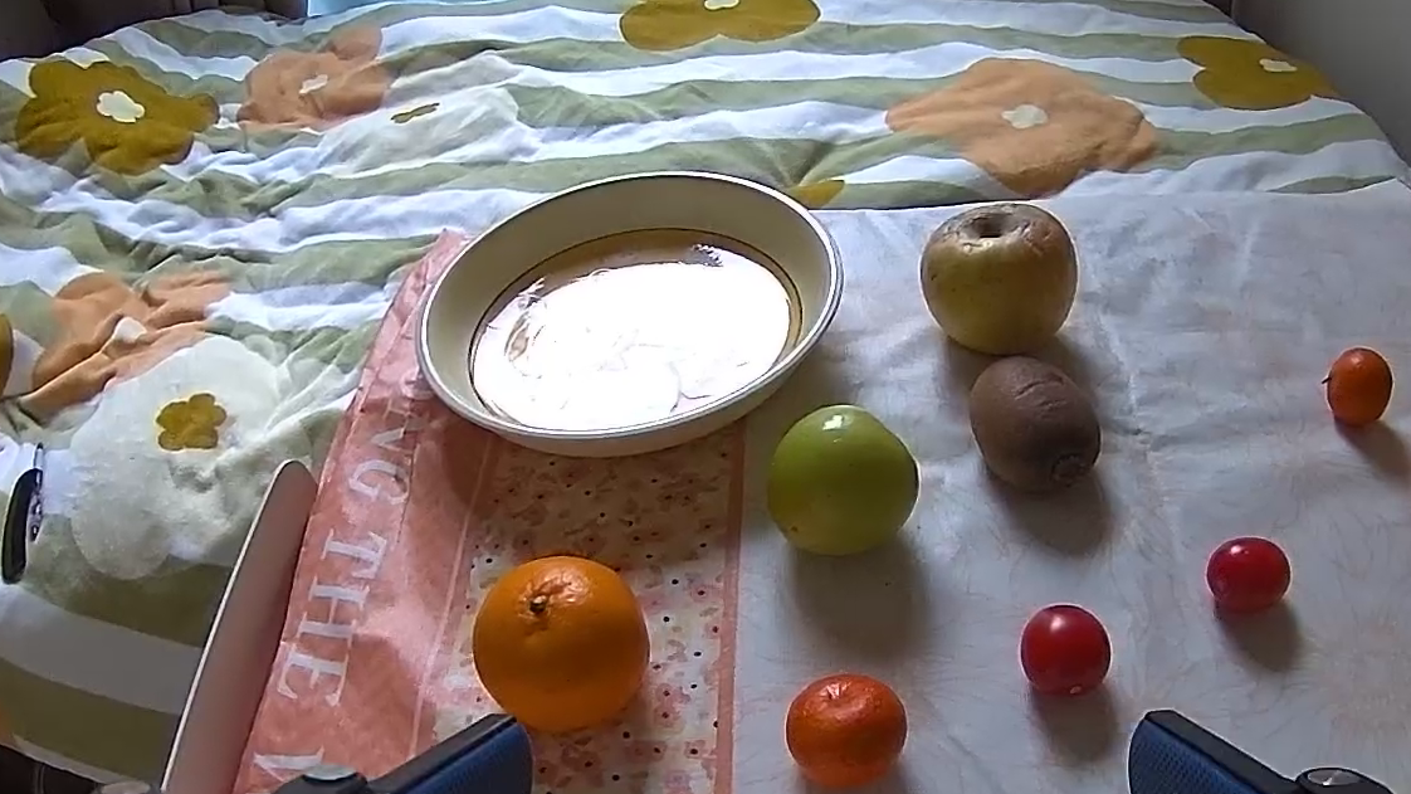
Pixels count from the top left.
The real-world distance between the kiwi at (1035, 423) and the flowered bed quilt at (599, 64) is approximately 945 millimeters.
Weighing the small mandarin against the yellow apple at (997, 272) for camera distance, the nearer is the small mandarin.
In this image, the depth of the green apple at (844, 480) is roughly 339 millimeters.
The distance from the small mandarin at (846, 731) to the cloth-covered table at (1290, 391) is 291 millimeters.
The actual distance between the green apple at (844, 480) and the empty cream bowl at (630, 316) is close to 177 millimeters.
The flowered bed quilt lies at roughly 1061 millimeters from the camera.
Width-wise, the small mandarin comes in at 39 millimeters.
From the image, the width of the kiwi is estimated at 51 millimeters.
